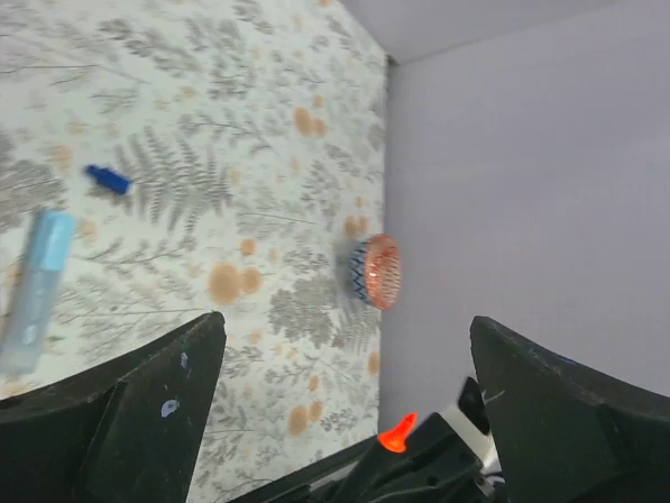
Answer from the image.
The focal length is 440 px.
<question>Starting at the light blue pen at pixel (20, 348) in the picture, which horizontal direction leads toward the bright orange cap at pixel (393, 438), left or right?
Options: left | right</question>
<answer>right</answer>
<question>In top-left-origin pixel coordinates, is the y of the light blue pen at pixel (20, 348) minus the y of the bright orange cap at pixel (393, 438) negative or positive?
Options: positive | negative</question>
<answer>negative</answer>
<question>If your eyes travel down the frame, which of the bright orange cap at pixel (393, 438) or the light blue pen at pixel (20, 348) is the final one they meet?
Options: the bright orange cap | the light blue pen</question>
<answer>the bright orange cap</answer>
